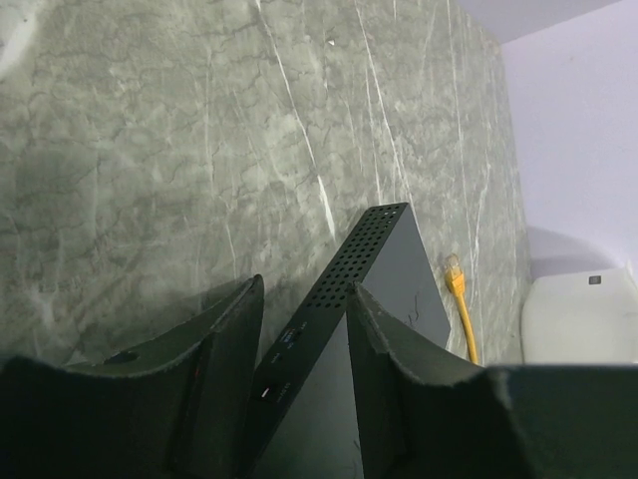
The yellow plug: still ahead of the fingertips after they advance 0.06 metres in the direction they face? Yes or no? Yes
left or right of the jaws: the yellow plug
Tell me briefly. Right!
